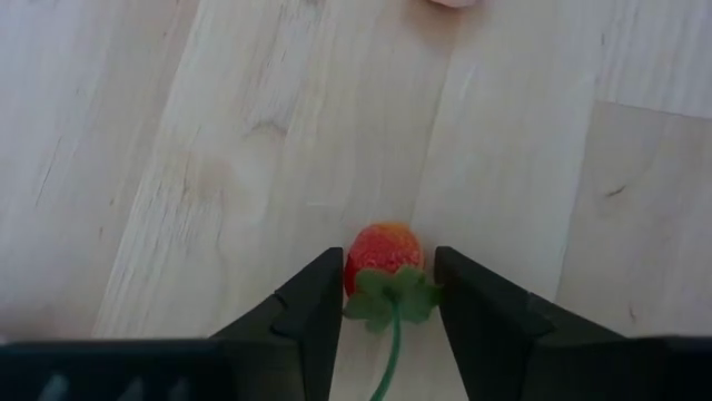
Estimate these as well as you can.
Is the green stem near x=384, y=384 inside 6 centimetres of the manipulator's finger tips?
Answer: Yes
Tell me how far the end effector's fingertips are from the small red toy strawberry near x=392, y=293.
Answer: 0.4 inches
